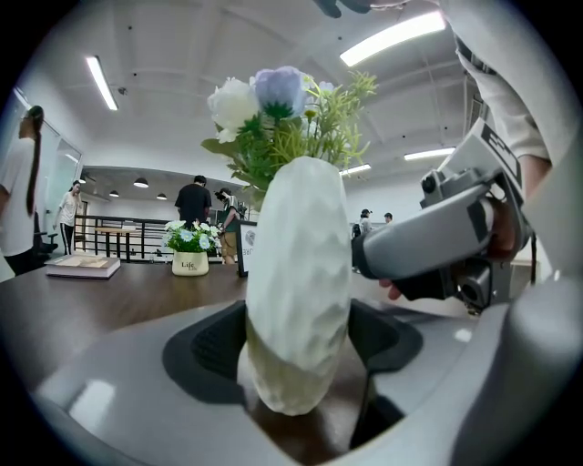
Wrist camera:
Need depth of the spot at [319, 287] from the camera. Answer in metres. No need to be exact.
The depth is 0.07 m.
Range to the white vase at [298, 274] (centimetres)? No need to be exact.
About 7 cm.
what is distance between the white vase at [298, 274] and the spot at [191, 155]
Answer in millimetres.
My estimate is 3981 mm.
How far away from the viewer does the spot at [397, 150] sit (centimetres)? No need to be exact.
266 cm, roughly.
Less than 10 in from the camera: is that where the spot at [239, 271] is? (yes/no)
no
